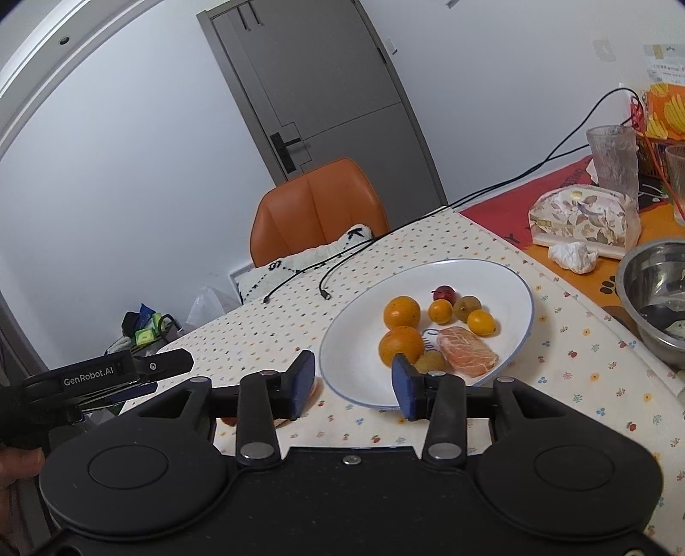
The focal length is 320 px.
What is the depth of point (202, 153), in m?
1.559
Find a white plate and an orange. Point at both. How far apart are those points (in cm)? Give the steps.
White plate: pixel (353, 369), depth ≈ 30.4 cm
Orange: pixel (405, 340), depth ≈ 26.8 cm
Difference in the image plane ≈ 5.7 cm
Depth difference = 30.4 - 26.8 = 3.6 cm
Distance = sqrt(difference in the image plane^2 + depth difference^2) = sqrt(5.7^2 + 3.6^2) = 6.7 cm
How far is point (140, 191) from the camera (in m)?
1.553
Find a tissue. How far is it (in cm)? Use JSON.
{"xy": [579, 257], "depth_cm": 28.4}
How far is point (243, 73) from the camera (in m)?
1.416
